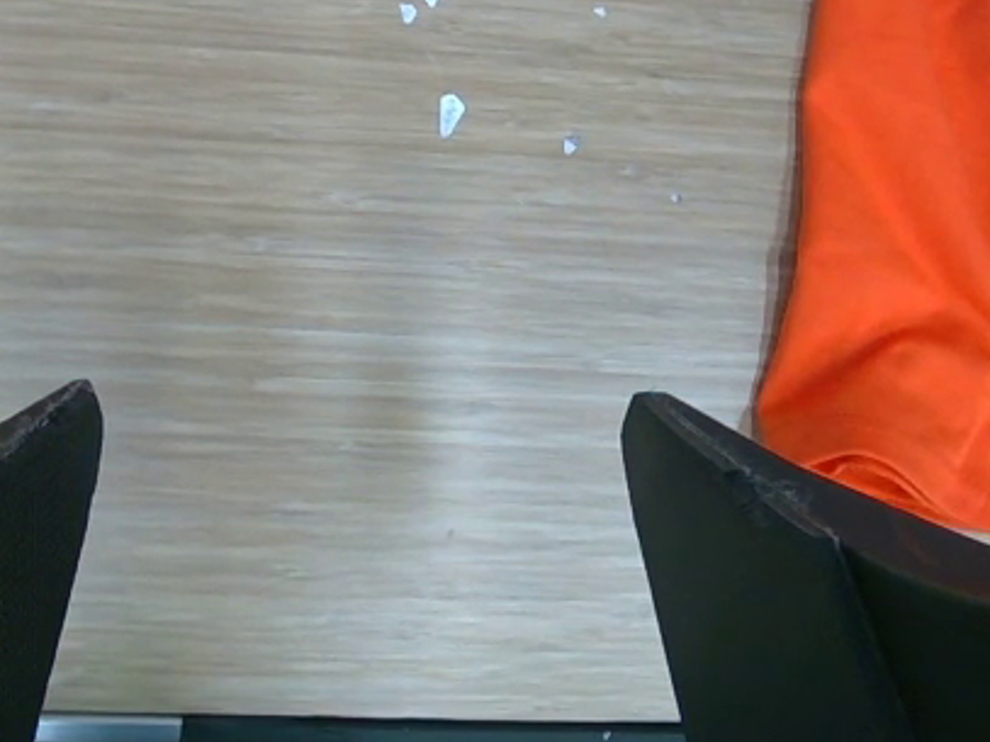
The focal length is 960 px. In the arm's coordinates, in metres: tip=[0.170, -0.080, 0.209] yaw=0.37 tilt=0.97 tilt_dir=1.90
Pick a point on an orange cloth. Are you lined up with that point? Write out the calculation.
Orange cloth: at (969, 368)
Going straight down, the gripper lands at: (338, 399)
Error right in the image ~ 0.233 m
Error up in the image ~ 0.011 m
Image right, in the arm's axes = (cos(yaw), sin(yaw)) = (cos(0.37), sin(0.37)) = (0.932, 0.362)
Image up, in the arm's axes = (-sin(yaw), cos(yaw)) = (-0.362, 0.932)
Move = error right * image right + error up * image up = 0.233 * (0.932, 0.362) + 0.011 * (-0.362, 0.932) = (0.213, 0.095) m
Goal = tip + move = (0.170, -0.080) + (0.213, 0.095) = (0.383, 0.015) m
Length of the move = sqrt(0.213**2 + 0.095**2) = 0.233 m
Lined up (within 0.02 m)? 0.233 >= 0.02, so no
